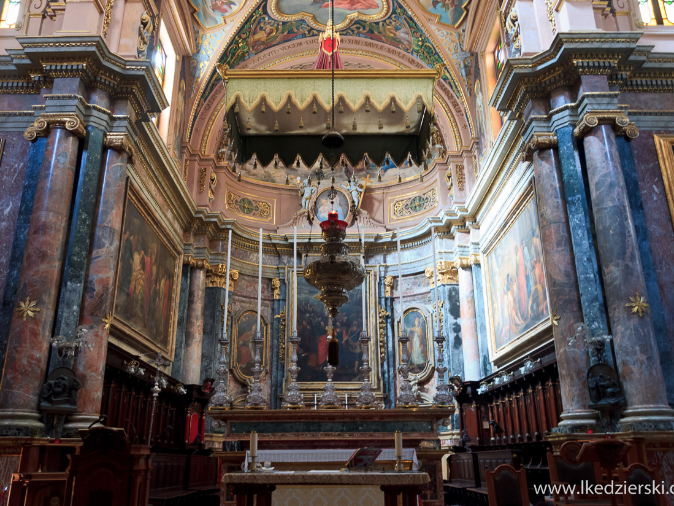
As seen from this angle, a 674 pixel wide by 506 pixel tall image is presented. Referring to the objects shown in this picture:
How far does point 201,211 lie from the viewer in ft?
46.4

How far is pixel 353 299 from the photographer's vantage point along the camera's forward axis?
617 inches

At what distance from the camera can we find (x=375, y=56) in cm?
1588

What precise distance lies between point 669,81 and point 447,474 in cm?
928

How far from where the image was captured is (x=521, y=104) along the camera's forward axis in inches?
369

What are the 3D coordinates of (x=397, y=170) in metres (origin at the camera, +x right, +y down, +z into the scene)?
(1.76, -2.39, 16.84)

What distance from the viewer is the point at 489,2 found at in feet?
41.0

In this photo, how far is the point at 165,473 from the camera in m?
10.5

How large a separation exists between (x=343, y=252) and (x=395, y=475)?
162 inches

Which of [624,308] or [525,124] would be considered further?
[525,124]

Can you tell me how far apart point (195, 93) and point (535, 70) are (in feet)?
27.6

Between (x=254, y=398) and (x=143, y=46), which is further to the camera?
(x=143, y=46)

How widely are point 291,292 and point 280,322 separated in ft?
2.76

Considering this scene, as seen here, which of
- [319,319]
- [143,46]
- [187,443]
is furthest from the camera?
[319,319]

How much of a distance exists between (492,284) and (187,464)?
7412mm

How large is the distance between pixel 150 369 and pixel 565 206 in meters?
7.90

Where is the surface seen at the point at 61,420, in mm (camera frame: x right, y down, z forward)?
(-3508, 2132, 7381)

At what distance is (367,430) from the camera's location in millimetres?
6907

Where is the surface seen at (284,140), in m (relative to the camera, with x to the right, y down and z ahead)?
(-0.97, -2.08, 10.71)

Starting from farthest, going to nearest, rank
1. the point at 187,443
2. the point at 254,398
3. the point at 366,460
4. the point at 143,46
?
1. the point at 187,443
2. the point at 143,46
3. the point at 254,398
4. the point at 366,460

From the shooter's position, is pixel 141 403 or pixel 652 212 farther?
pixel 141 403

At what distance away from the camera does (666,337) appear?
776 centimetres

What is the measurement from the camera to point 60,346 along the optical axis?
7.56 metres
